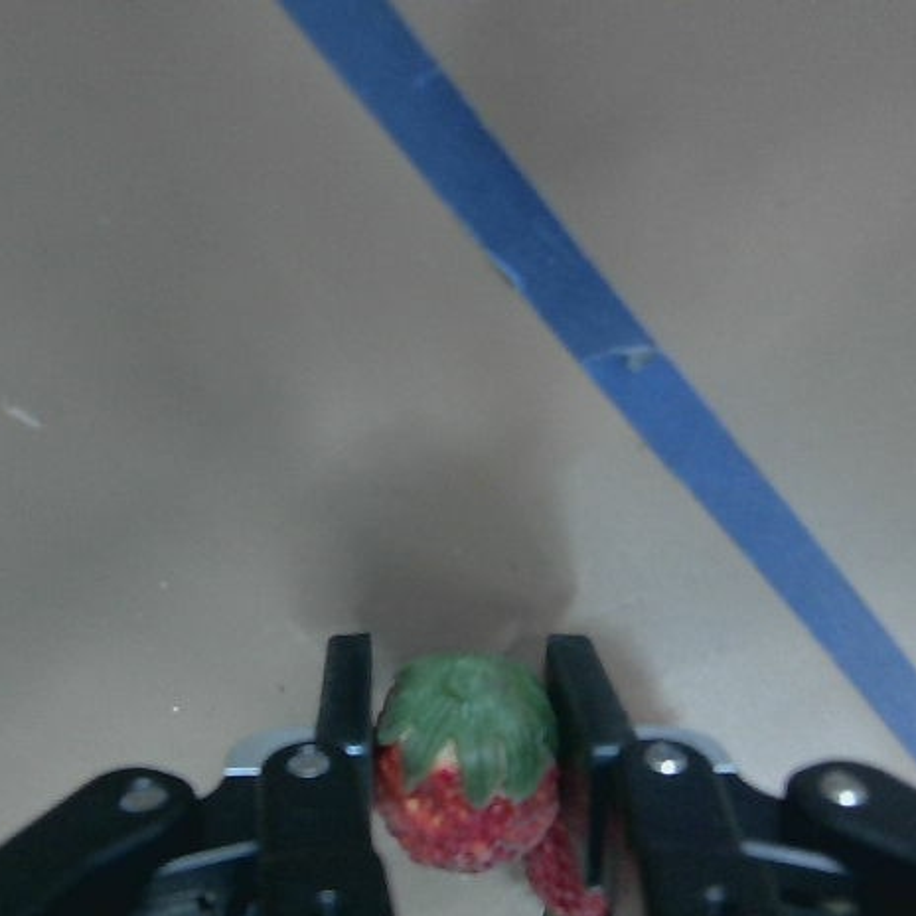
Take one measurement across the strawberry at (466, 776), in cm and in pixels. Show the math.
Actual span ≈ 3.1 cm
Edge pixels: (466, 656), (466, 871)
Span in the image = 871 − 656 = 215 px
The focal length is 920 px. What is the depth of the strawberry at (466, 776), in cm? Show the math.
Depth = focal length × actual span / span in the image = 920 × 3.1 / 215 = 13.3 cm
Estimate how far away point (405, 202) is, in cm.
11.6
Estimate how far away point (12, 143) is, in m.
0.114
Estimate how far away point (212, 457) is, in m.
0.137
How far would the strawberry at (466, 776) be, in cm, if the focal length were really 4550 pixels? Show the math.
Depth = focal length × actual span / span in the image = 4550 × 3.1 / 215 = 65.6 cm
